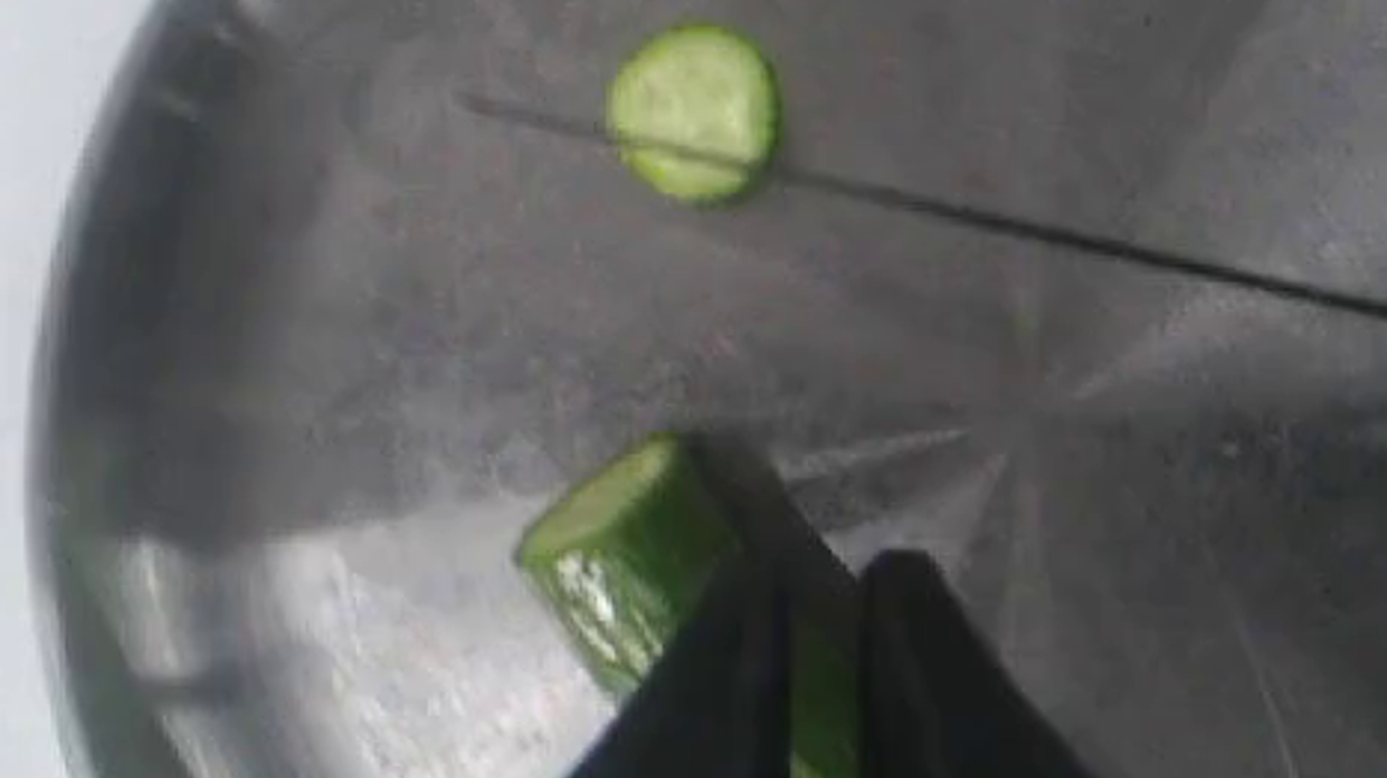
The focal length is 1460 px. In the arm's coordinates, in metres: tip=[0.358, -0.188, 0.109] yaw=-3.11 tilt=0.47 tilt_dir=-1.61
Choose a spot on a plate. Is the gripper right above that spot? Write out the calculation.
Plate: pixel (1343, 13)
Going straight down, the gripper lands at: (794, 568)
Error right in the image ~ 0.077 m
Error up in the image ~ 0.078 m
Image right, in the arm's axes = (cos(yaw), sin(yaw)) = (cos(-3.11), sin(-3.11)) = (-1.000, -0.032)
Image up, in the arm's axes = (-sin(yaw), cos(yaw)) = (0.032, -1.000)
Move = error right * image right + error up * image up = 0.077 * (-1.000, -0.032) + 0.078 * (0.032, -1.000) = (-0.075, -0.080) m
New position = tip + move = (0.358, -0.188) + (-0.075, -0.080) = (0.283, -0.268) m
Length of the move = sqrt((-0.075)**2 + (-0.080)**2) = 0.110 m
Lined up (within 0.02 m)? 0.110 >= 0.02, so no
